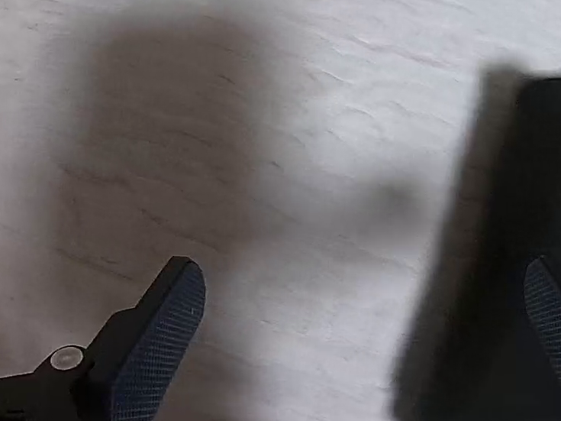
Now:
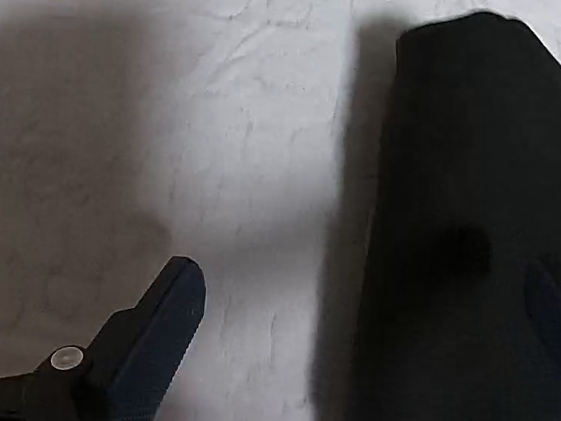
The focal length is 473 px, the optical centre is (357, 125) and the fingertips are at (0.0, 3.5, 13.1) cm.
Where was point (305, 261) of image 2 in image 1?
[411, 261]
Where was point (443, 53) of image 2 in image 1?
[548, 104]
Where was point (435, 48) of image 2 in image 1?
[543, 98]
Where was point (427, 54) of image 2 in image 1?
[535, 102]
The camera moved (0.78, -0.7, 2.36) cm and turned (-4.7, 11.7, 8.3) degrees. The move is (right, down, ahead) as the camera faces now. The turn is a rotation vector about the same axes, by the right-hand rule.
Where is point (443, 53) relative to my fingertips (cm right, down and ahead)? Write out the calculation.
Same point in image 1: (548, 104)
Lens distortion: too large to triangulate
Estimated depth ≈ 17.3 cm
Right of the camera = (x − centre x) × depth / focal length = (443 − 357) × 17.3 / 473 = 3.1 cm
Down from the camera = (y − centre y) × depth / focal length = (53 − 125) × 17.3 / 473 = -2.6 cm
Offset = (right, down, depth) − fingertips = (3.1, -2.6, 17.3) − (0.0, 3.5, 13.1) = (3.1, -6.1, 4.2) cm
Between the fingers? no
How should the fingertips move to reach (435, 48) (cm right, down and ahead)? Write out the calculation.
Same point in image 1: (543, 98)
Lens distortion: small
With the camera's turn undone = (543, 98) rotated by (4.7, -11.7, -8.3) degrees = (432, 43)
Shift in y = 43 − 48 = -5 px, too small to triangulate
Estimated depth ≈ 17.4 cm
Right of the camera = (x − centre x) × depth / focal length = (435 − 357) × 17.4 / 473 = 2.9 cm
Down from the camera = (y − centre y) × depth / focal length = (48 − 125) × 17.4 / 473 = -2.8 cm
Offset = (right, down, depth) − fingertips = (2.9, -2.8, 17.4) − (0.0, 3.5, 13.1) = (2.9, -6.3, 4.3) cm
Between the fingers? no
